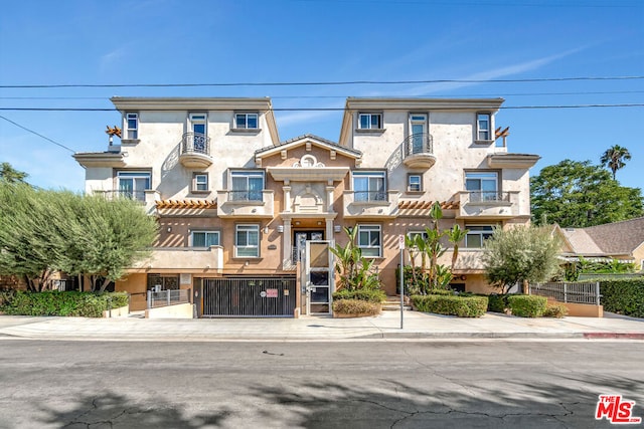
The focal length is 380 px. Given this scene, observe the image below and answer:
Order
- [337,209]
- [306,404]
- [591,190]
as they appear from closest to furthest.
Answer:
[306,404] < [337,209] < [591,190]

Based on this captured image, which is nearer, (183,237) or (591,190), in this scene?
(183,237)

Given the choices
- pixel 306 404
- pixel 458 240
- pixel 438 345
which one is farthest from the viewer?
pixel 458 240

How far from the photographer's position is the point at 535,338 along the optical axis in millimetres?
12383

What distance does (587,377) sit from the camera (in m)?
7.55

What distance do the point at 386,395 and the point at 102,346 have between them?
28.2 feet

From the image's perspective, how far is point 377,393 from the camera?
6391 millimetres

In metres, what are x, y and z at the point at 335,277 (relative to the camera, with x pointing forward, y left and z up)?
(19.11, -0.69, -3.20)

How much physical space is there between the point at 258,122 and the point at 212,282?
1045 centimetres

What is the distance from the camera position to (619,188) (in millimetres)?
46406

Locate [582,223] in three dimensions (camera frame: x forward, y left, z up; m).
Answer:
(47.69, -32.78, -1.14)

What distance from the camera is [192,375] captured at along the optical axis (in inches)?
294

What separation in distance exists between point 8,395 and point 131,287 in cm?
1718

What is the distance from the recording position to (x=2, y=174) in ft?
119

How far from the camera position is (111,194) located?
74.5ft

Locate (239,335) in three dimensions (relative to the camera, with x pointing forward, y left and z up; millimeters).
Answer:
(12305, 2666, -3926)

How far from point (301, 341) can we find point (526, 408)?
715 cm

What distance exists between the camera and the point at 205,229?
75.2 ft

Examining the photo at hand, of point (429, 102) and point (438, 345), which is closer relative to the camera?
point (438, 345)

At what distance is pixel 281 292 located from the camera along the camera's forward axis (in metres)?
18.8

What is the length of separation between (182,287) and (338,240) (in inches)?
368

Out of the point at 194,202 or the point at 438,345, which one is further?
the point at 194,202

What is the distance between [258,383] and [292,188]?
16759mm
